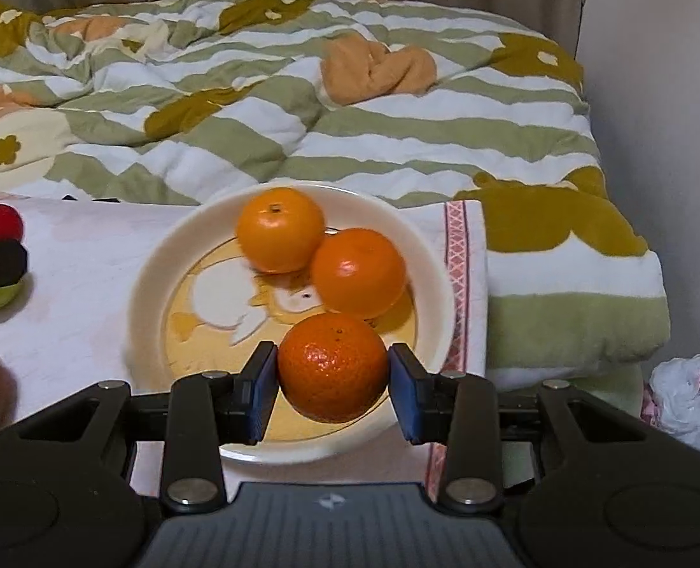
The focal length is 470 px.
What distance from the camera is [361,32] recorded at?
0.898 m

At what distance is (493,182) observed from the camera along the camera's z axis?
0.626 metres

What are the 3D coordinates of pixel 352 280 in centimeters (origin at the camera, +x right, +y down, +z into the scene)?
(0.1, -0.2, 27.3)

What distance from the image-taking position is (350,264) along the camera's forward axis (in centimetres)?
27.5

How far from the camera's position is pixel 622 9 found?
2.548 ft

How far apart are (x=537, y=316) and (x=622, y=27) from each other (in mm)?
787

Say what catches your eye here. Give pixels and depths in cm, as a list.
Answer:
- plate (146, 282): 28.9 cm

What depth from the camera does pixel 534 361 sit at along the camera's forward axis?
0.442 meters

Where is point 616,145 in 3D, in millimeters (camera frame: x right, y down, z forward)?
(587, -289, 892)

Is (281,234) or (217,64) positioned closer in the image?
(281,234)

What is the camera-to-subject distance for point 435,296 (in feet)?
0.937

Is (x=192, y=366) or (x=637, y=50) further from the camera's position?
(x=637, y=50)

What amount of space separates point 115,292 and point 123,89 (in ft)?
2.248

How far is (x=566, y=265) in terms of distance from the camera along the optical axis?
44.0cm

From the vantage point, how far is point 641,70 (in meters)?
0.747

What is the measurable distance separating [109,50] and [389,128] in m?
0.639

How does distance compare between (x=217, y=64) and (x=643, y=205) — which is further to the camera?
(x=217, y=64)

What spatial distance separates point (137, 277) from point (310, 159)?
0.462 meters
